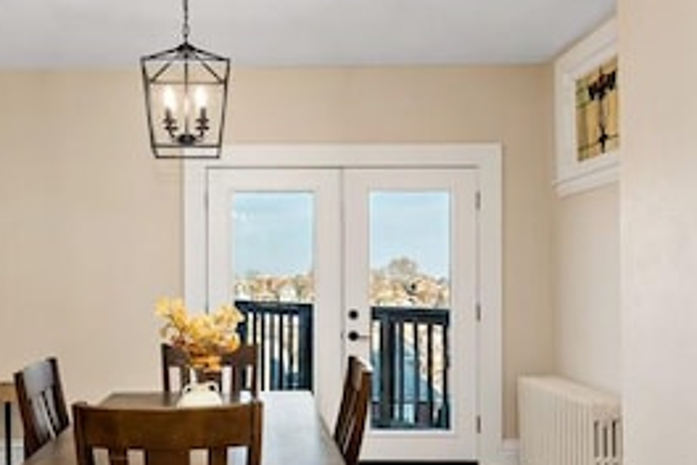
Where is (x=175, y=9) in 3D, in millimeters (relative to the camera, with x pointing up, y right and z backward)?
(1109, -875, -4316)

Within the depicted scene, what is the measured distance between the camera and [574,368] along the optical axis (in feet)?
17.6

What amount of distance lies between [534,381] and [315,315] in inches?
54.8

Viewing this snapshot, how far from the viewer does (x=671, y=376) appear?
11.3 feet

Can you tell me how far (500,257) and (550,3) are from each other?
1.71 metres

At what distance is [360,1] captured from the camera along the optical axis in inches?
170

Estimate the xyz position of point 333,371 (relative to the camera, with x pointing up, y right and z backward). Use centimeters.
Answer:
(-89, -10, -549)

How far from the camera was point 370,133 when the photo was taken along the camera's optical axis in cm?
564

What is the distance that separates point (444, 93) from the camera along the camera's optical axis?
572 centimetres

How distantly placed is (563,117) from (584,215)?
0.67m

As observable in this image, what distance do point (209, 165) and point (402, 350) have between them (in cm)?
172

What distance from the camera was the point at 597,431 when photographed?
4.40m

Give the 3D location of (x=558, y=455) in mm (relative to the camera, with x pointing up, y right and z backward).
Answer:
(-1241, 1140, -4855)

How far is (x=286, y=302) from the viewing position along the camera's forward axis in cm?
550

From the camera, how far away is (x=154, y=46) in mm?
4939

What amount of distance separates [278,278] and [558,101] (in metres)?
2.04

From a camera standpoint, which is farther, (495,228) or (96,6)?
(495,228)

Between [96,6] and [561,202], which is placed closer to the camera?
[96,6]

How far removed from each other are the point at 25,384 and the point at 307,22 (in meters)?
2.64

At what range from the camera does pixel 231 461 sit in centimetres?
238

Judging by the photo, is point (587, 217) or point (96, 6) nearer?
point (96, 6)
